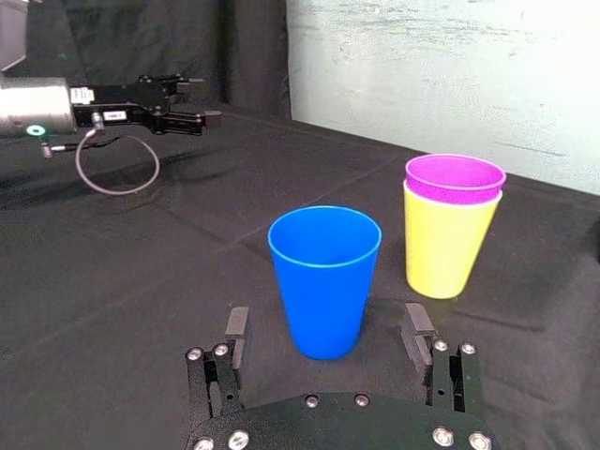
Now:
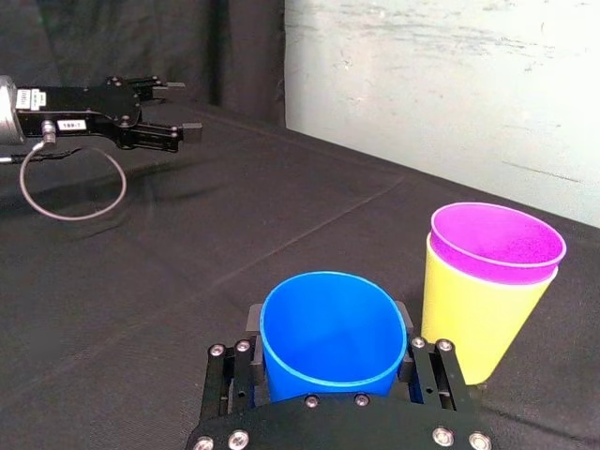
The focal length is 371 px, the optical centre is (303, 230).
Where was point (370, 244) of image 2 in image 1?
[368, 206]
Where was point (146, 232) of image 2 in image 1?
[177, 204]
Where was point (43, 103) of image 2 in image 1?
[92, 98]
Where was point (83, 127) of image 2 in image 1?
[124, 117]
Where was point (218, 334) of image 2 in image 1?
[243, 273]
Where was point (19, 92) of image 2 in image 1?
[72, 90]
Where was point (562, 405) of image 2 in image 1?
[518, 309]
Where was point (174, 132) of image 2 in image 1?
[198, 118]
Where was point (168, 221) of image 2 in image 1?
[194, 196]
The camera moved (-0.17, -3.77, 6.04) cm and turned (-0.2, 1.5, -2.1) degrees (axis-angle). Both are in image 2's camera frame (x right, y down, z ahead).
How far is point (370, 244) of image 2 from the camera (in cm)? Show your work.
Same point in image 1: (368, 206)
Lens distortion: small
With the camera's turn undone = (368, 206) rotated by (0.2, -1.5, 2.1) degrees = (359, 207)
Disparity in y = 207 - 244 = -37 px
Pixels from centre = 207 - 230 = -23 px
Depth = (focal length × move down - pixels from centre × move ahead) / disparity = (371 × (-3.77) - (-23) × 6.04) / (-37) = (-1398.67 - (-138.92)) / (-37) = -1259.75 / (-37) = 34.0 cm
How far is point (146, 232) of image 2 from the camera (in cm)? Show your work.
Same point in image 1: (177, 204)
Lens distortion: small
With the camera's turn undone = (177, 204) rotated by (0.2, -1.5, 2.1) degrees = (167, 198)
Disparity in y = 198 - 232 = -34 px
Pixels from centre = 198 - 230 = -32 px
Depth = (focal length × move down - pixels from centre × move ahead) / disparity = (371 × (-3.77) - (-32) × 6.04) / (-34) = (-1398.67 - (-193.28)) / (-34) = -1205.39 / (-34) = 35.5 cm
